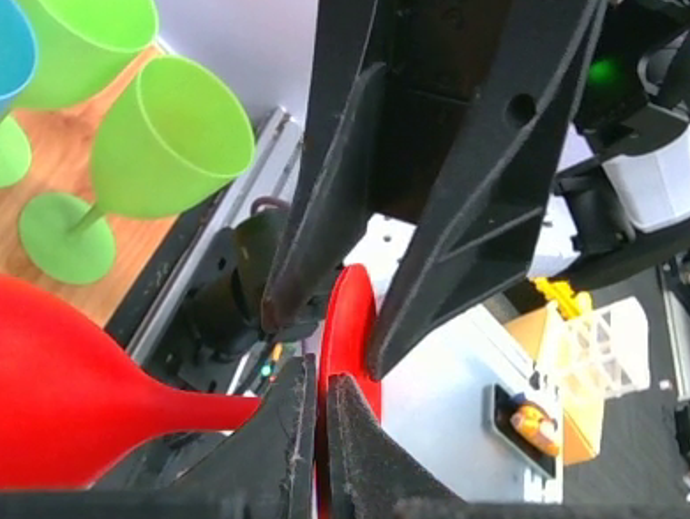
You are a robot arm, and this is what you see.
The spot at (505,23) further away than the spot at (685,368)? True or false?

false

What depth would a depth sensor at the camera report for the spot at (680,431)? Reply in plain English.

Around 4.03 m.

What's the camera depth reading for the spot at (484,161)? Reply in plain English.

Around 0.18 m.

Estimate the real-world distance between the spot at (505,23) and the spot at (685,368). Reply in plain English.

Somewhere around 4.75 m.

